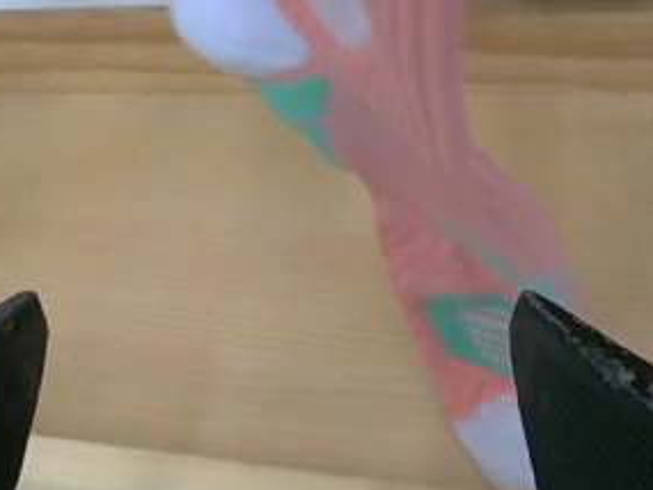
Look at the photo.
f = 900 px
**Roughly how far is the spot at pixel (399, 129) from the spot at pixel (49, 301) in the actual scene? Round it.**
0.25 m

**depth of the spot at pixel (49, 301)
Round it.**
0.40 m

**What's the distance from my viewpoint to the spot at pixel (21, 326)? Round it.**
0.14 m

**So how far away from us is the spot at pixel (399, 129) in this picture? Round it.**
0.19 m

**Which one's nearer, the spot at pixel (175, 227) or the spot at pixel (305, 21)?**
the spot at pixel (305, 21)

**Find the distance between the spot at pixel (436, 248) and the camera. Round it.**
0.25 m

